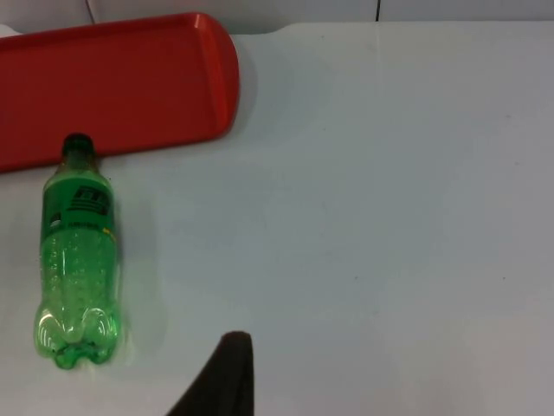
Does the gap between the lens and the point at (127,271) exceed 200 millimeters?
yes
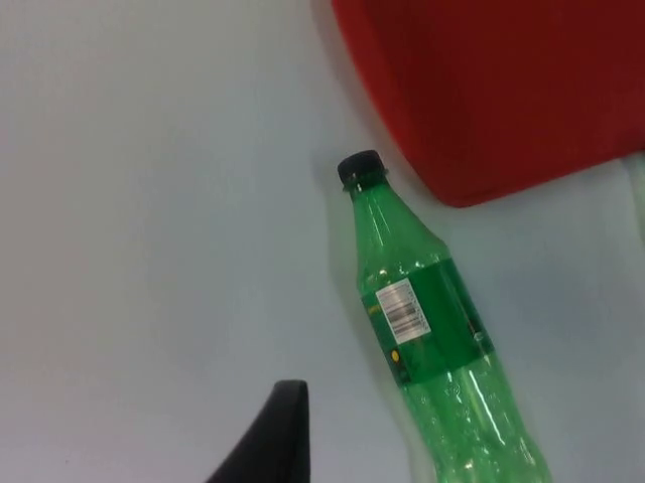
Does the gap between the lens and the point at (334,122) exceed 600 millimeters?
no
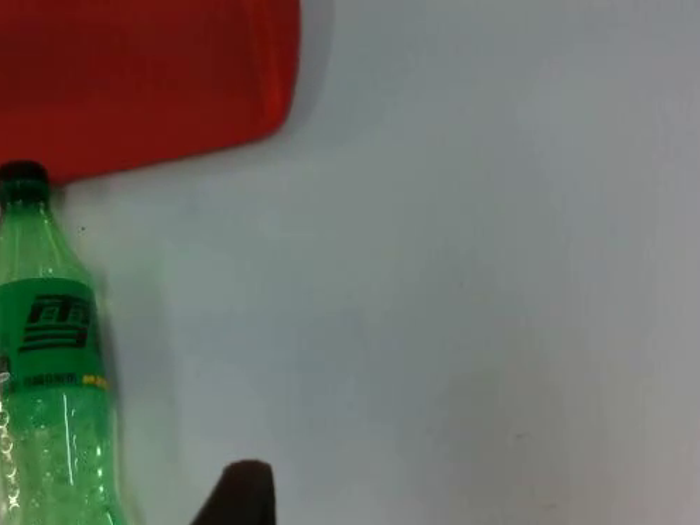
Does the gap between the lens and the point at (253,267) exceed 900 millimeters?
no
